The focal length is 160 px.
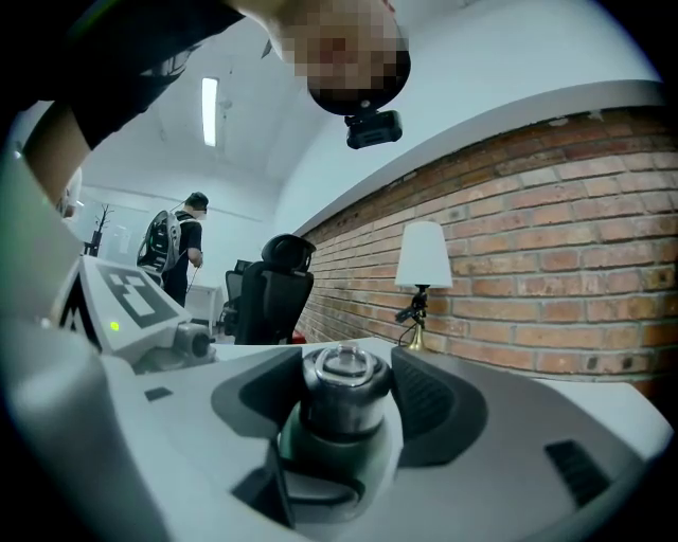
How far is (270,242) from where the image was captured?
0.681 m

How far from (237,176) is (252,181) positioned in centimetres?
33.6

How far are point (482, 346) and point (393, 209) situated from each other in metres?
0.616

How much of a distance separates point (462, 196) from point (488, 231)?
0.152 metres

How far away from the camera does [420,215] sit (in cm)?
56.5

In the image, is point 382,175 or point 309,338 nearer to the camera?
point 382,175

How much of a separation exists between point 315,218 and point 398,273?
89.0 centimetres

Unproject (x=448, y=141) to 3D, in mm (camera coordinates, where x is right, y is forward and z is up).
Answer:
(344, 386, 418)

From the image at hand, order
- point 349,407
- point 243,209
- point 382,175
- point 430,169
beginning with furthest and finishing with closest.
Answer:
point 243,209
point 382,175
point 430,169
point 349,407

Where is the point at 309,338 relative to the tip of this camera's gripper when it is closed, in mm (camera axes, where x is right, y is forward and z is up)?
(-245, 1018, -470)

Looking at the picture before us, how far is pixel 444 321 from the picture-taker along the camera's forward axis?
428 mm

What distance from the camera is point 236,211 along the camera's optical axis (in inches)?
106.73

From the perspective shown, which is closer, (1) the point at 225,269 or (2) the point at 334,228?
(2) the point at 334,228

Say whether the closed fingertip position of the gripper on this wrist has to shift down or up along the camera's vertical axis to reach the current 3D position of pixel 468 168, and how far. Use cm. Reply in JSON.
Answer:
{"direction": "up", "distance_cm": 39.3}

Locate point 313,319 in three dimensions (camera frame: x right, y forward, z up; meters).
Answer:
(-0.225, 1.132, -0.374)

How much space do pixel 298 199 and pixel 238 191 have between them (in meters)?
2.160

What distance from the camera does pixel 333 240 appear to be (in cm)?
109.3

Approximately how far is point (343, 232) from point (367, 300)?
475 millimetres

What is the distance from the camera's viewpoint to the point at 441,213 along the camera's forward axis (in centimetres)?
49.2

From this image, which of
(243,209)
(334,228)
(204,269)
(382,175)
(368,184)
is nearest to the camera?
(382,175)

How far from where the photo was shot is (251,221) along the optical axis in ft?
9.407

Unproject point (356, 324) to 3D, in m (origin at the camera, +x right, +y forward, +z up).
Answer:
(0.062, 0.745, -0.271)

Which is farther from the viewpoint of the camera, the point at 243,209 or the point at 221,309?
the point at 243,209

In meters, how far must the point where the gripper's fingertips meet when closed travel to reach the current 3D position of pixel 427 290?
0.479

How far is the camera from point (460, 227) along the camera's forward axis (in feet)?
1.423

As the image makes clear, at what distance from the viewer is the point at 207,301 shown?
2249 millimetres

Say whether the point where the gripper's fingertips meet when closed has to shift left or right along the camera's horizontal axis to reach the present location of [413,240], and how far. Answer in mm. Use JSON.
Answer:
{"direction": "right", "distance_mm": 196}
